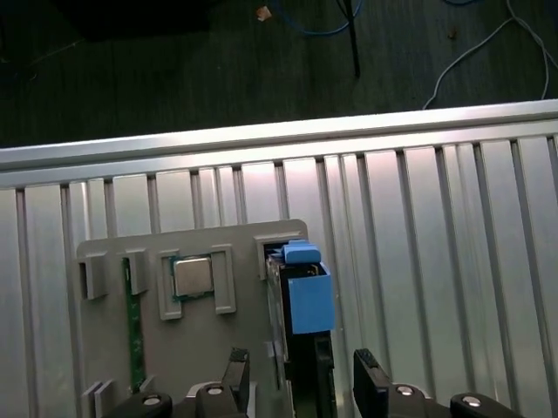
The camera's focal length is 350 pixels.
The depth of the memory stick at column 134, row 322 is 11.1 in.
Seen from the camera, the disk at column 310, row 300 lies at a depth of 6.3 in.
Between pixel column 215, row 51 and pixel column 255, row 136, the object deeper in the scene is pixel column 215, row 51.
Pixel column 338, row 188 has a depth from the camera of 12.7 in.
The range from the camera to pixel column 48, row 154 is 12.0 in.
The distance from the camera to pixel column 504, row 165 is 13.1 in.
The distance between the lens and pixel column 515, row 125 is 13.3 in.
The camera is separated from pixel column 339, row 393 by 12.1 in.
